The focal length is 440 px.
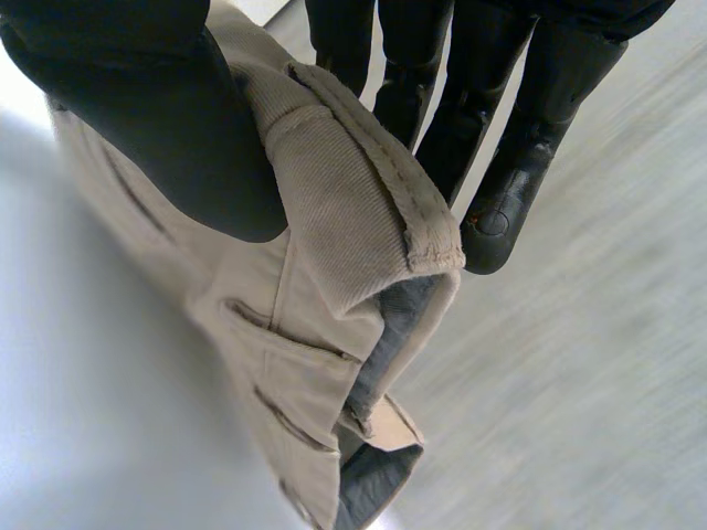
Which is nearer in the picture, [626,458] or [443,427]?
[626,458]

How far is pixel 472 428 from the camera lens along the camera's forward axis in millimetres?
542

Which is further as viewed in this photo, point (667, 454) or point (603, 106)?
point (603, 106)

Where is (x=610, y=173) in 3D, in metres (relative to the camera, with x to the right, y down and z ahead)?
(0.328, -0.110, 0.543)

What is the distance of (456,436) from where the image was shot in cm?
54.7

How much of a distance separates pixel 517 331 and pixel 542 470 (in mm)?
162

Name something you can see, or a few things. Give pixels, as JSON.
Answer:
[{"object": "waistband", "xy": [365, 211]}]

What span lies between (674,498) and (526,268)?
0.285m

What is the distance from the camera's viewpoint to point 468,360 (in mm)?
560

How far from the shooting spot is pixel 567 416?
0.505 m

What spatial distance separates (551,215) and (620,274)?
106 millimetres

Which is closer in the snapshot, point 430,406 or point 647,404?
point 647,404

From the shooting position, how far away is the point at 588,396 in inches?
19.73

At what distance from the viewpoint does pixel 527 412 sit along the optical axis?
0.522 meters

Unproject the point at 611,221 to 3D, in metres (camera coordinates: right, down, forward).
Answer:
(0.322, -0.049, 0.531)

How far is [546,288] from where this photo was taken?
1.780 feet

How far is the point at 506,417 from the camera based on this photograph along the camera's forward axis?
0.529 meters

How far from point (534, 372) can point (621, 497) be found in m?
0.153
